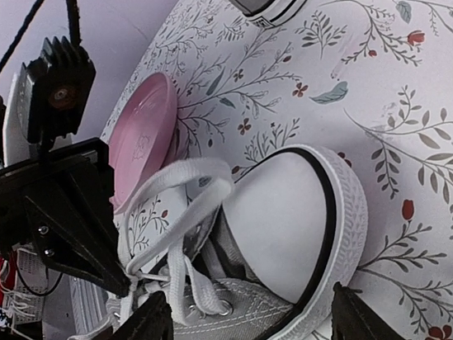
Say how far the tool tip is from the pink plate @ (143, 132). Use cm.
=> Approx. 32.4 centimetres
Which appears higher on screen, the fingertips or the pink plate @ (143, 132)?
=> The pink plate @ (143, 132)
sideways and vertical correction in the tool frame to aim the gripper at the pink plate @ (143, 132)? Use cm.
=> Left: 14.4 centimetres, then down: 3.5 centimetres
